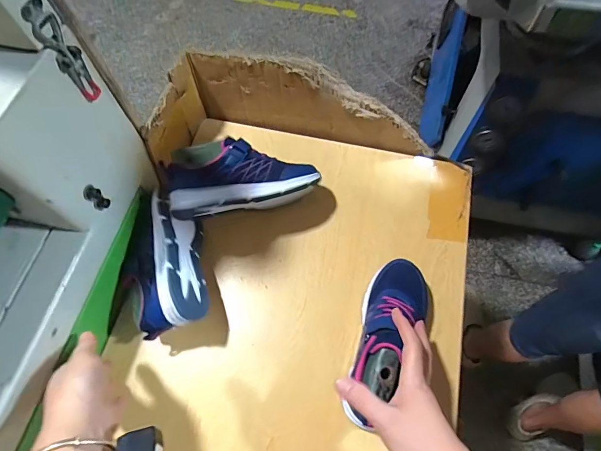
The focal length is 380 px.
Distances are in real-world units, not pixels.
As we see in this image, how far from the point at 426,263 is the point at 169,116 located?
454 mm

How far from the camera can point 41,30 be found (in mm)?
332

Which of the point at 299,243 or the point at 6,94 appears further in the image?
the point at 299,243

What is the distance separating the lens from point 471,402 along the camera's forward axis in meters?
1.138

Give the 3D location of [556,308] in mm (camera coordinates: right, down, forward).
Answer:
(488, 158, 708)

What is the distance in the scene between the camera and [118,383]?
0.494 meters

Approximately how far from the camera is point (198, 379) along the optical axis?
50.0 centimetres

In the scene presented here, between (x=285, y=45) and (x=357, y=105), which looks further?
(x=285, y=45)

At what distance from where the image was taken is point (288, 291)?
0.545m

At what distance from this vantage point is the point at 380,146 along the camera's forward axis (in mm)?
629

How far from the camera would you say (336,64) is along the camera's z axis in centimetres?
179.2

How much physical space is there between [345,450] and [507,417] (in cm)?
93.3

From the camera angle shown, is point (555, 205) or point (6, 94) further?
point (555, 205)

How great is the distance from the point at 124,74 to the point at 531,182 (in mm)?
1723

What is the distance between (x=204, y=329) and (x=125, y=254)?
151 mm

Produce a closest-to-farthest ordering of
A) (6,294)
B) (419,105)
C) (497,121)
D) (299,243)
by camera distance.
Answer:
1. (6,294)
2. (299,243)
3. (497,121)
4. (419,105)

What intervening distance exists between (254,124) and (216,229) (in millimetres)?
208

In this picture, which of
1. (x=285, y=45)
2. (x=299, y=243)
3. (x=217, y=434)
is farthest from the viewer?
(x=285, y=45)

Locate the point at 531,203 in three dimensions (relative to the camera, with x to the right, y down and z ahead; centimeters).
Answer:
(71.2, -6.7, 114.5)

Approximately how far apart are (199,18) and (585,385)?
218.4 centimetres

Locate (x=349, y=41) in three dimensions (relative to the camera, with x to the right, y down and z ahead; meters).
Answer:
(0.239, -0.887, 1.813)

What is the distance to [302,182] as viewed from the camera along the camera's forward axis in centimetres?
52.7

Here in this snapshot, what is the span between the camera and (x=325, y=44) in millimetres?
1825
